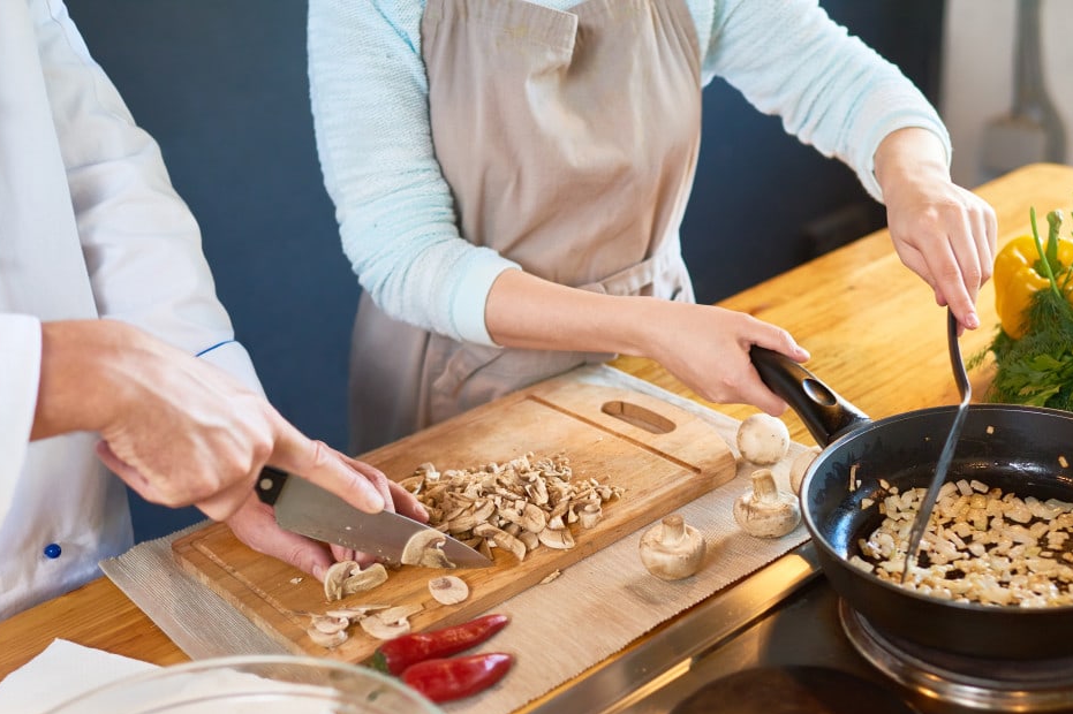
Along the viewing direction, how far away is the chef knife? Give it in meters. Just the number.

1.171

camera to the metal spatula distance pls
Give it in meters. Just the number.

1.124

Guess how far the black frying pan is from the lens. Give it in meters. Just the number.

1.164

